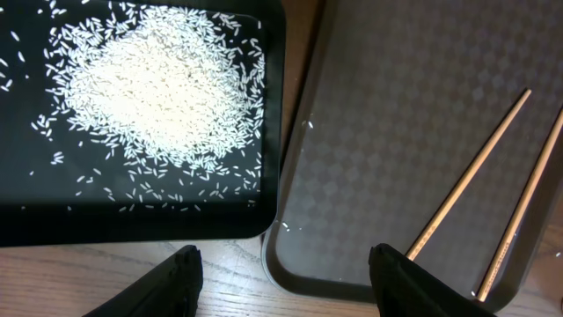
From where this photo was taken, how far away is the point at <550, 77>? It's roughly 0.292 metres from the lens.
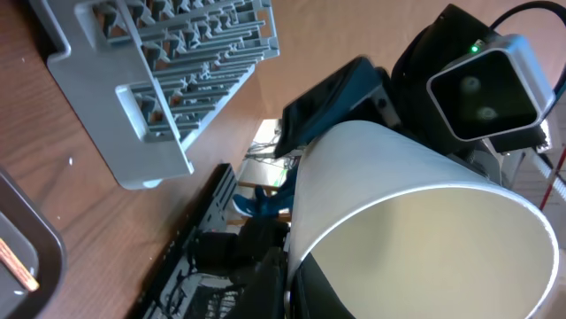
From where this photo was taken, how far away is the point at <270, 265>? It's roughly 0.077 metres from the lens.
